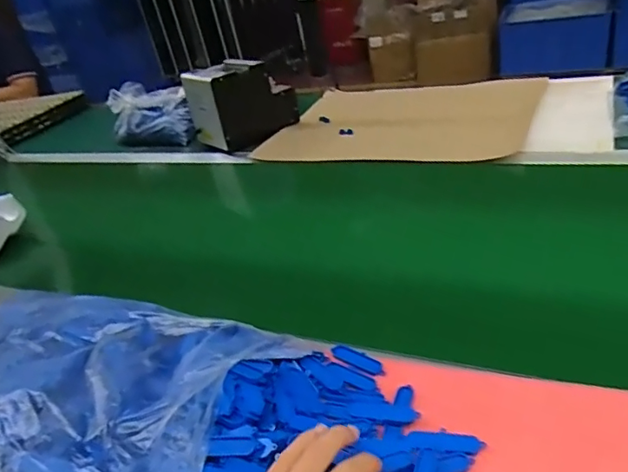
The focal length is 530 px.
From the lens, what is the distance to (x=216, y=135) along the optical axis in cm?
103.5

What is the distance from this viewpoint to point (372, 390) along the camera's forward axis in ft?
1.492

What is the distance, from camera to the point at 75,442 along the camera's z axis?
402 mm

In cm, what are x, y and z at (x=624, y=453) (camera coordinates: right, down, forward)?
(21.4, 14.9, 36.5)

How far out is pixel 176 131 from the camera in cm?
115.0

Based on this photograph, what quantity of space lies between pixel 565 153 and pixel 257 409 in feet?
1.996

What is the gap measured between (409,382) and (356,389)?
0.046m

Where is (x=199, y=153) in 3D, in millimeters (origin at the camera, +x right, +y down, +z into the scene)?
(-244, -178, 1138)

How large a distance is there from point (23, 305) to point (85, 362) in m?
0.128

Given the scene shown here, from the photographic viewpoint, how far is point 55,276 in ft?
4.149

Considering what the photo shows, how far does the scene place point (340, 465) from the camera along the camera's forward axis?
346 millimetres

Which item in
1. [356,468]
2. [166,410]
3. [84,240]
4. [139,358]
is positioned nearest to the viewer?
[356,468]

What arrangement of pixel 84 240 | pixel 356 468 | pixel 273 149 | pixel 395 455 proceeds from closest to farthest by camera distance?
1. pixel 356 468
2. pixel 395 455
3. pixel 273 149
4. pixel 84 240

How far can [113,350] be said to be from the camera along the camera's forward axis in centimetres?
49.3

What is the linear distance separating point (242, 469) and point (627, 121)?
0.713 m

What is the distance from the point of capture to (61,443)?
0.406m

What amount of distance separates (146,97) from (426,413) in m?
1.047

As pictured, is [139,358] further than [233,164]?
No

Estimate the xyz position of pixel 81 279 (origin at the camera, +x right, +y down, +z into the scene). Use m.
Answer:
(-0.599, 0.113, 1.370)

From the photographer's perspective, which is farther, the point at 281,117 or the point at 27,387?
the point at 281,117

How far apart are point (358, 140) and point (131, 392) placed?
67.3 cm

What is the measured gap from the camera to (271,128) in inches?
42.78
